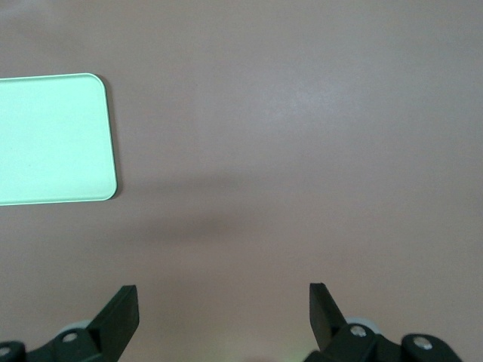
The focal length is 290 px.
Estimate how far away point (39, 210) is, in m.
0.647
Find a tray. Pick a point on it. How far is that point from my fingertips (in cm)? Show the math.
Where the fingertips would meet: pixel (224, 288), depth ≈ 16.4 cm
Tray: pixel (56, 142), depth ≈ 61.8 cm
Ahead = object depth − fingertip depth = 61.8 − 16.4 = 45.4 cm
Right of the fingertips ≈ -38.9 cm
Down from the fingertips ≈ -14.4 cm
Straight-line distance = √(ahead² + right² + down²) = √(45.4² + (-38.9)² + (-14.4)²) = 61.5 cm
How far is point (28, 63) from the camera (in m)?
0.599
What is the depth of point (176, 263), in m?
0.655
